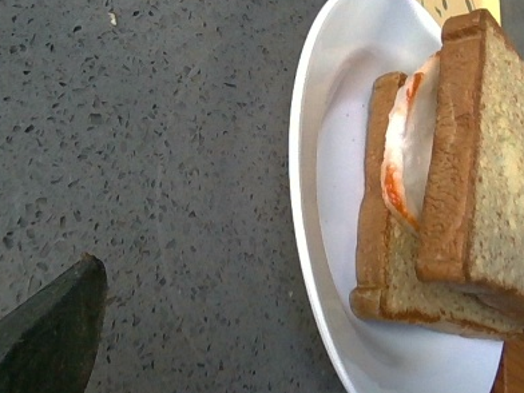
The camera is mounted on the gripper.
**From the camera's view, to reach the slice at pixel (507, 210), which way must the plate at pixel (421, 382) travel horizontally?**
right

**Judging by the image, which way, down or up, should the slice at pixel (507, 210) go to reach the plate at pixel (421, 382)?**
down

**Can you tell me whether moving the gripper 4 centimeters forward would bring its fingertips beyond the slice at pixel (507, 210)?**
no

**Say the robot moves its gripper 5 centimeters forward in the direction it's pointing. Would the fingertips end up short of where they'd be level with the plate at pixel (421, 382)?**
yes

